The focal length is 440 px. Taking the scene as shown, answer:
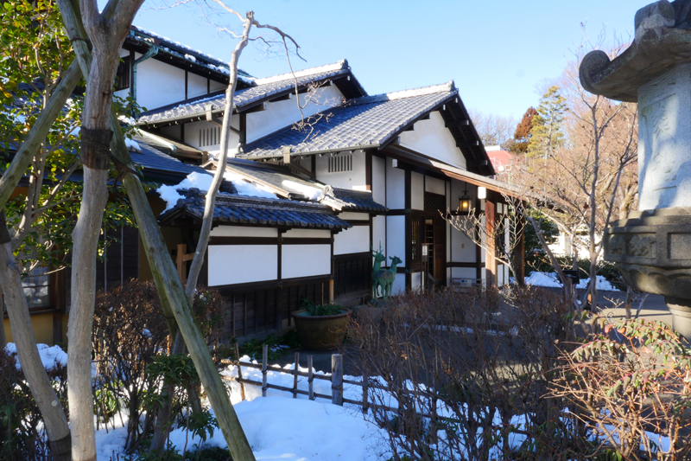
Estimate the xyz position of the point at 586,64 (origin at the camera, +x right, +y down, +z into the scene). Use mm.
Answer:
(1961, -1352, 3623)

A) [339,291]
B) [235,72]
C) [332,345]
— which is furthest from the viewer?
[339,291]

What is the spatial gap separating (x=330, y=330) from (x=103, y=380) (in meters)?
4.20

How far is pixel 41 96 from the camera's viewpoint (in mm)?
4363

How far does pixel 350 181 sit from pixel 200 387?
820 centimetres

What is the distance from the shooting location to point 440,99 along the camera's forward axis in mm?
13922

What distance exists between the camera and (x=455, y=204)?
15.6 meters

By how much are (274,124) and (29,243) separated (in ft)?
32.5

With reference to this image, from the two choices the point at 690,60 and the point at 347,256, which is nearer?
the point at 690,60

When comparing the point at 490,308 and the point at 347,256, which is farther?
the point at 347,256

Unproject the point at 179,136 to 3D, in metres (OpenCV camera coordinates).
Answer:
(-4.92, -2.79, 13.16)

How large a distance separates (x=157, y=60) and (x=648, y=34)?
13.4 m

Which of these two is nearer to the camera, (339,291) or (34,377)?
(34,377)

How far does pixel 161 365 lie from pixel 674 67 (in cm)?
415

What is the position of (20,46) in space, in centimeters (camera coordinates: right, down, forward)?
(-300, -170, 410)

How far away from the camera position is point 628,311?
550 cm

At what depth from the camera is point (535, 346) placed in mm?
3502

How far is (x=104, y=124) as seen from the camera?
2.28 m

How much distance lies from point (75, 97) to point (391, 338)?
4.35m

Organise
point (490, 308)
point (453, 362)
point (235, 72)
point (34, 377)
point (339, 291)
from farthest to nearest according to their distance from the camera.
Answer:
1. point (339, 291)
2. point (490, 308)
3. point (235, 72)
4. point (453, 362)
5. point (34, 377)

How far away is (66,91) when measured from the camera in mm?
2791

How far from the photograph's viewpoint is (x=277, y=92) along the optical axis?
1280cm

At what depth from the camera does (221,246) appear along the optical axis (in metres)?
8.17
